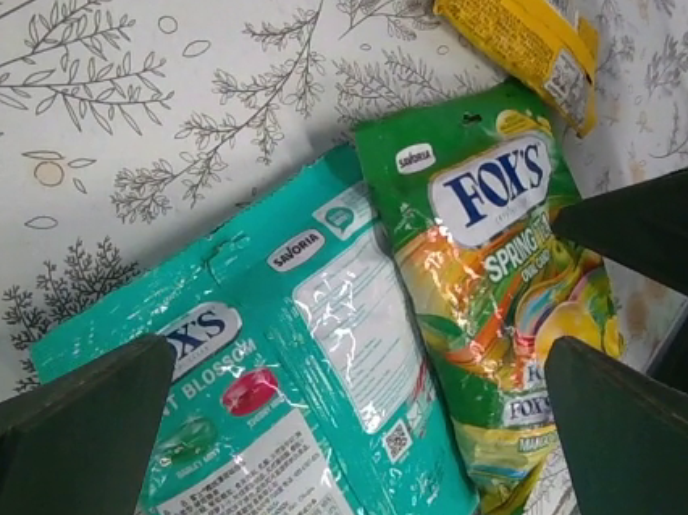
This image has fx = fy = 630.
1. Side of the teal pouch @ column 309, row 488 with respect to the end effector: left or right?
Left.
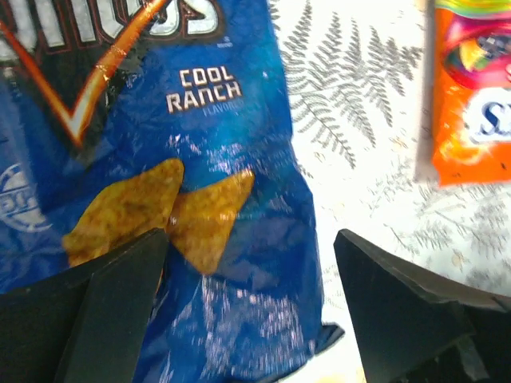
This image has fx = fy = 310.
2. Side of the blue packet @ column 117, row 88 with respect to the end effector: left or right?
Left.
